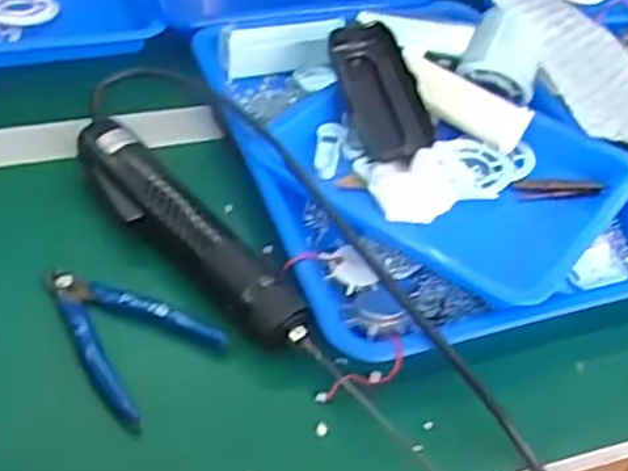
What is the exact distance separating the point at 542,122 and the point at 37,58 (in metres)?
0.401

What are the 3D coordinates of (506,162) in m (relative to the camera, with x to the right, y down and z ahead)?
(0.132, -0.050, 0.536)

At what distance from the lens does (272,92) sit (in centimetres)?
60.7

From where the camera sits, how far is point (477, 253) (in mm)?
474

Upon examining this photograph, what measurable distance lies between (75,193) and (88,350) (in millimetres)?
134

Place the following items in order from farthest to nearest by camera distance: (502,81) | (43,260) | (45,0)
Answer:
(45,0) > (502,81) > (43,260)

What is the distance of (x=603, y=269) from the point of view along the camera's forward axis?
0.497m

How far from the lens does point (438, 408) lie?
42.1cm

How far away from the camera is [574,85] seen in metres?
0.525

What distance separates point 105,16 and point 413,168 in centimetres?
31.7

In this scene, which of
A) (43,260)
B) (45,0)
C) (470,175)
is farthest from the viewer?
(45,0)

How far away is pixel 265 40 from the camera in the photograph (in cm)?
62.3

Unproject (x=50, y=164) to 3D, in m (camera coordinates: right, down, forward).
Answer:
(-0.180, -0.048, 0.529)

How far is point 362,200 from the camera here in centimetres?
50.6

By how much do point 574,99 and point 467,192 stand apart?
9.3cm

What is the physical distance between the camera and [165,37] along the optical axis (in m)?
0.638

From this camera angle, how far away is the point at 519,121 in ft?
1.793

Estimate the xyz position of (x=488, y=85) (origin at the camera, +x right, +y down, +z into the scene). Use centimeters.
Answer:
(12.9, -11.1, 58.2)

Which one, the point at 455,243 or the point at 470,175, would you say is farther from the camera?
the point at 470,175

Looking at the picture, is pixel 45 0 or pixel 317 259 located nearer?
pixel 317 259

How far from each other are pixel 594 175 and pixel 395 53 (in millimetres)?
165

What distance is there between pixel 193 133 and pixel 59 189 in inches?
4.07
